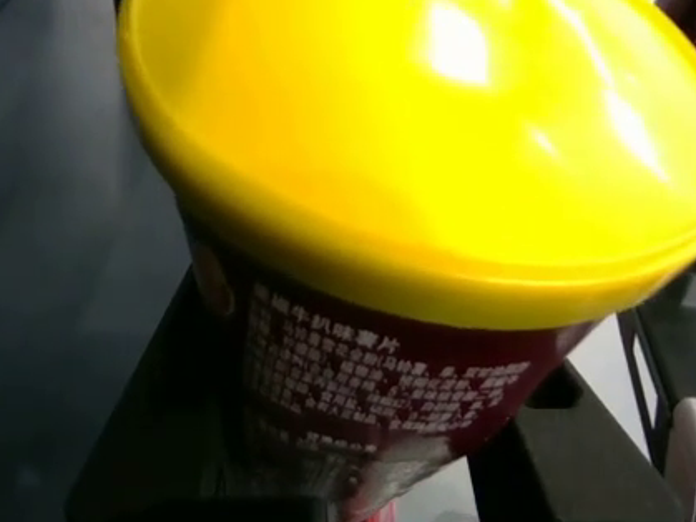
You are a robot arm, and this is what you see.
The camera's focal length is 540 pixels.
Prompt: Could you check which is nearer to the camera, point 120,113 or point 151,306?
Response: point 151,306

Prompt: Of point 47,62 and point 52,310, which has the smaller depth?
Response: point 52,310

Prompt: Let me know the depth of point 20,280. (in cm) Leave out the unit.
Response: 26

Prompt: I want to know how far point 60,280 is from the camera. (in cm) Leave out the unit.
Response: 26

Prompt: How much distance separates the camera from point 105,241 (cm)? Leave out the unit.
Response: 28

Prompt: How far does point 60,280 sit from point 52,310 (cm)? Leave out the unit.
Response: 2

